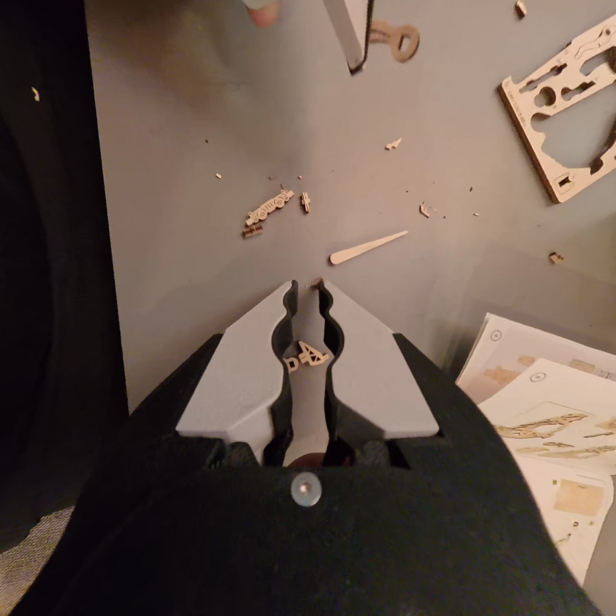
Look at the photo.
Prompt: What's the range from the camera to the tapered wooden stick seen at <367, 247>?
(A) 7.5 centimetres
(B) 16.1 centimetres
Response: (B)

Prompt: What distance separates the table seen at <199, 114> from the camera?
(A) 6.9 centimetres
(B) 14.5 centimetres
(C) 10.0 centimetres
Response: (B)

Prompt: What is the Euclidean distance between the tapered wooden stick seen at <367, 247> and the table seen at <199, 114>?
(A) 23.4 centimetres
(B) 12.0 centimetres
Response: (B)

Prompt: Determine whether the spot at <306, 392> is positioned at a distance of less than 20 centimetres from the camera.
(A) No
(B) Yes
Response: (B)

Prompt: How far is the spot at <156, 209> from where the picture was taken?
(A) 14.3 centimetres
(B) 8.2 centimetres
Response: (A)

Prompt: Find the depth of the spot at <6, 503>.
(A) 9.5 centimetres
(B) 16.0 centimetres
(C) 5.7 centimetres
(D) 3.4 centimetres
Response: (B)

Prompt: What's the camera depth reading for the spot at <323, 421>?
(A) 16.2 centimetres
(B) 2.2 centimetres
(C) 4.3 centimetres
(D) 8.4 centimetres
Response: (A)

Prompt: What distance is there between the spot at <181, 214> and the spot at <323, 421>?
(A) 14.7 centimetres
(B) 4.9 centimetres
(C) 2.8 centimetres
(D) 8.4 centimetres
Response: (A)

